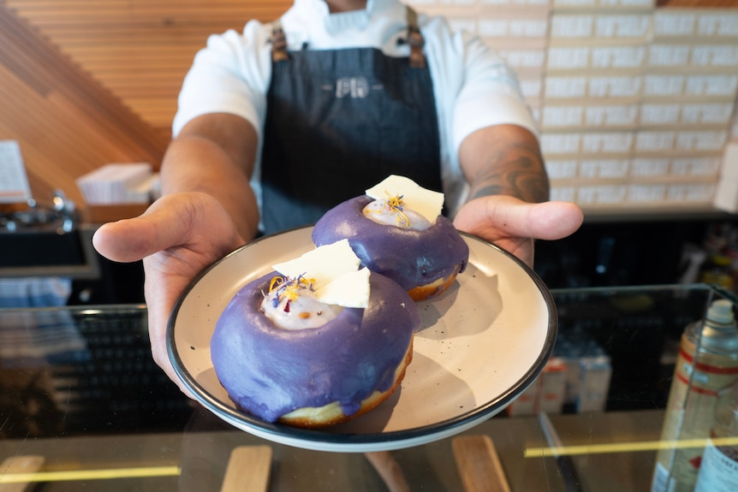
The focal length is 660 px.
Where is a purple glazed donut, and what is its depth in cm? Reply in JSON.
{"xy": [313, 358], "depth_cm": 30.9}
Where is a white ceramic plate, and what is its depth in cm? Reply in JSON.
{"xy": [444, 358], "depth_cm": 35.6}
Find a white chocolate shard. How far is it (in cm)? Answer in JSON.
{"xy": [331, 274], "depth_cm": 34.3}
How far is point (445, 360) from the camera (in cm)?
35.4
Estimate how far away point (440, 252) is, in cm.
38.7
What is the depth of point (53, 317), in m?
0.470
